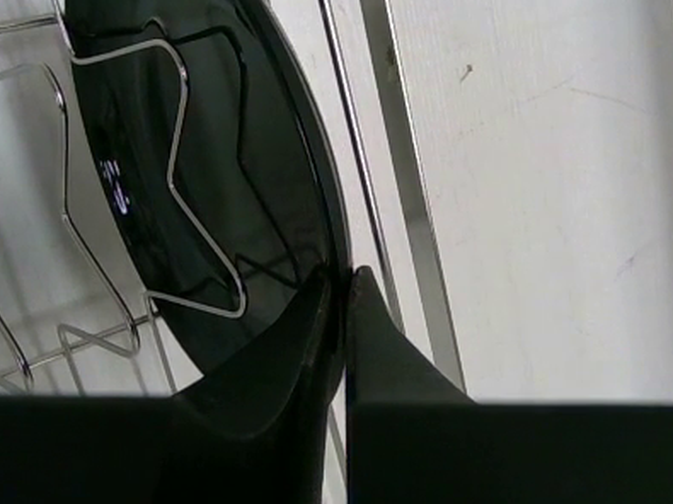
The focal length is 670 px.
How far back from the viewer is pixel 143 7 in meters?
0.163

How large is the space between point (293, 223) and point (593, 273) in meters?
0.292

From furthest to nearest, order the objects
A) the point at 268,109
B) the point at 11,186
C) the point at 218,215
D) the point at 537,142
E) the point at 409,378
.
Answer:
1. the point at 537,142
2. the point at 11,186
3. the point at 218,215
4. the point at 268,109
5. the point at 409,378

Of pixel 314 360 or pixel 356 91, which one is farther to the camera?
pixel 356 91

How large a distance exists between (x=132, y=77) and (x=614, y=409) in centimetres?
17.5

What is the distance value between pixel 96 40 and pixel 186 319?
0.088 metres

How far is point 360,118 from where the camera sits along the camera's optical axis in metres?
0.302

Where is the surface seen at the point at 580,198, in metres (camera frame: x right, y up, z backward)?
(0.141, 0.031, -0.378)

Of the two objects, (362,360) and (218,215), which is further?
(218,215)

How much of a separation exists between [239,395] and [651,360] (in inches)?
16.65

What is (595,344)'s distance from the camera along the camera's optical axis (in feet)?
1.331

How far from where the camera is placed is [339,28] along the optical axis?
289mm

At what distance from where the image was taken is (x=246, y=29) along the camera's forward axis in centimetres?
13.7

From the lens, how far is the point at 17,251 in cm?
24.7

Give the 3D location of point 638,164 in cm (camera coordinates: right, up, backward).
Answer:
(18.6, 5.4, -39.8)

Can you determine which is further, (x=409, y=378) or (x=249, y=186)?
(x=249, y=186)

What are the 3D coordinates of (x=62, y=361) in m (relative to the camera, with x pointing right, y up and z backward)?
(-0.104, -0.041, -0.262)

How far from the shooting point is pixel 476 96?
330 mm

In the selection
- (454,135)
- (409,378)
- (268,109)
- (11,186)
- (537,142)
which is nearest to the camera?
(409,378)

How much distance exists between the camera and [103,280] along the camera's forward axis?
261 mm

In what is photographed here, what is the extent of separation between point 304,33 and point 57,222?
0.411 ft

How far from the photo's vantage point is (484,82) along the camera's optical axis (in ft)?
1.086

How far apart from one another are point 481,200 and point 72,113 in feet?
0.653
